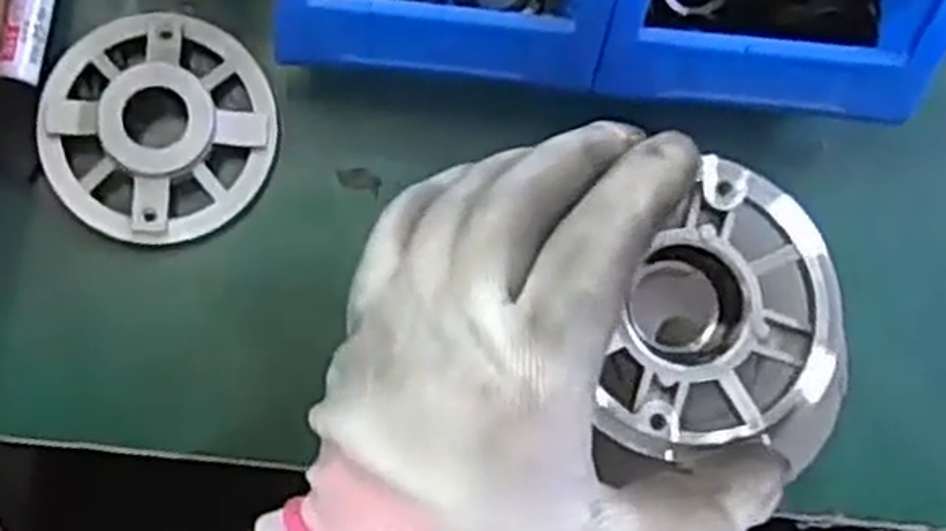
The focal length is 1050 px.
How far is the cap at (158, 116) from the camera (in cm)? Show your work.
Edge pixels: (36, 129), (281, 129)
Physical size: about 8.3 cm
Apparent size = 281 - 36 = 245 px
Depth = focal length * physical size / apparent size = 1050 * 8.3 / 245 = 35.6 cm
